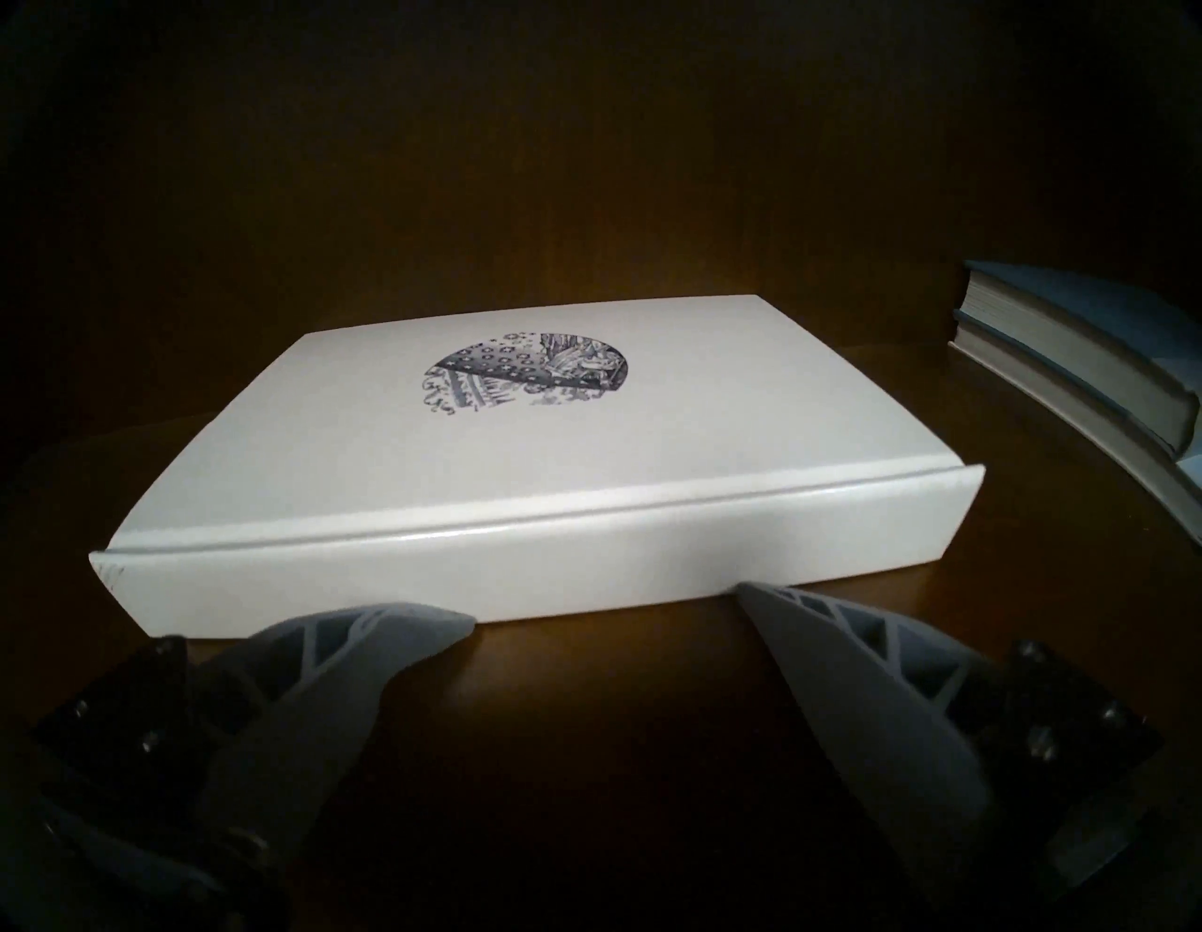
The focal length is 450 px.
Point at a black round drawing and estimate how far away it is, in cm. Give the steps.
Position in the image: (561, 367)
Opposite edges: (423, 379), (625, 360)
Size in pixels = sqrt((625 - 423)^2 + (379 - 360)^2) = 203 px
Physical size ≈ 6.9 cm
Depth = focal length * physical size / size in pixels = 450 * 6.9 / 203 = 15.3 cm
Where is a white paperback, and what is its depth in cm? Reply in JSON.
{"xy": [574, 457], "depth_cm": 10.8}
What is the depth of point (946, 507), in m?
0.107
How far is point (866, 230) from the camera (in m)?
0.218
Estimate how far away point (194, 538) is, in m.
0.091
